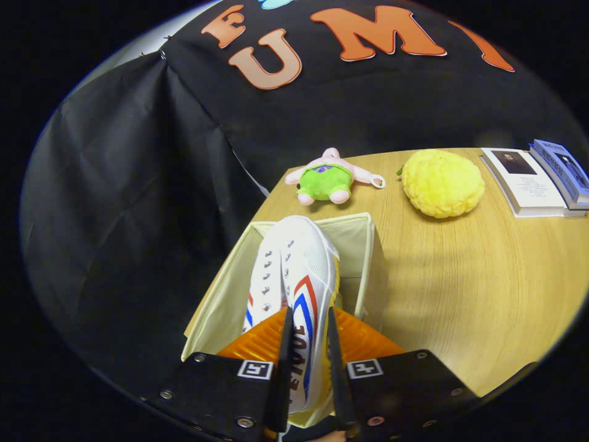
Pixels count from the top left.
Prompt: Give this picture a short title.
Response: Gripper Over a Shoe Bin

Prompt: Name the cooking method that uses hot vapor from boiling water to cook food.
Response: Steaming

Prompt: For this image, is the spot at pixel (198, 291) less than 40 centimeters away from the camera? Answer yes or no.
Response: no

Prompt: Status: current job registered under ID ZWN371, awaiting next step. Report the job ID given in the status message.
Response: ZWN371

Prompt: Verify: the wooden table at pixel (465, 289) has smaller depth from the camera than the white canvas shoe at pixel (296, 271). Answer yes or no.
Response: no

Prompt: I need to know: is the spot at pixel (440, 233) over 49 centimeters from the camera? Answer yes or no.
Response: no

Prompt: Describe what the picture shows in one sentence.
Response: A gripper with orange fingers reaches toward white shoes in a pale bin on a wooden table, with plush toys and books nearby and large letters on a black backdrop.

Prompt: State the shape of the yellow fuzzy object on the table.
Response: Roughly round

